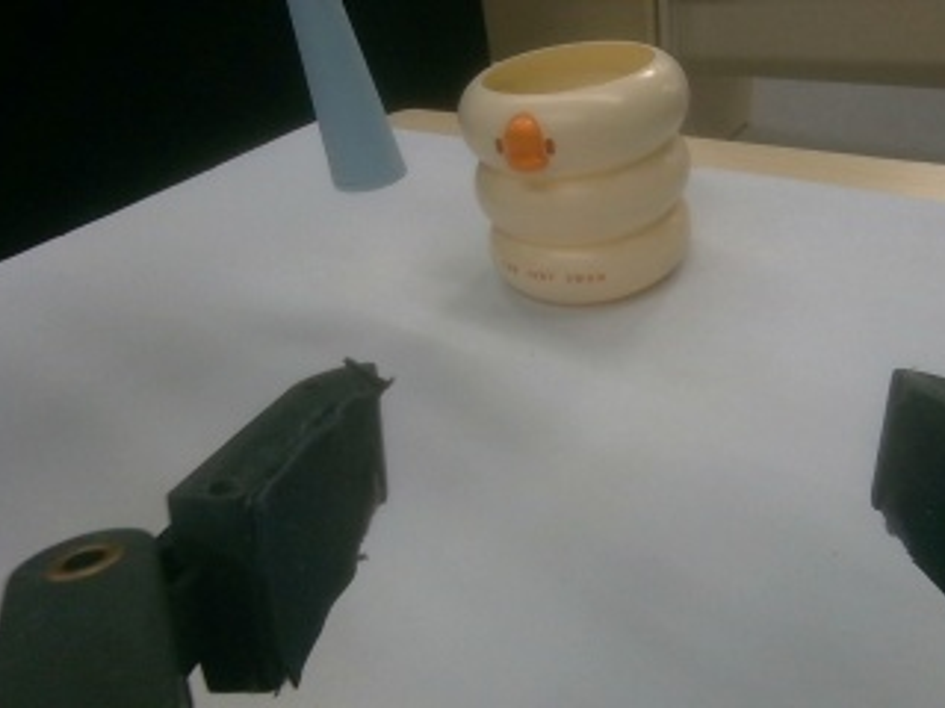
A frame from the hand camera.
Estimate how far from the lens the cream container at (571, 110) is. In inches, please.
9.9in

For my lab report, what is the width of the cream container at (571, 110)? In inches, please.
3.8in

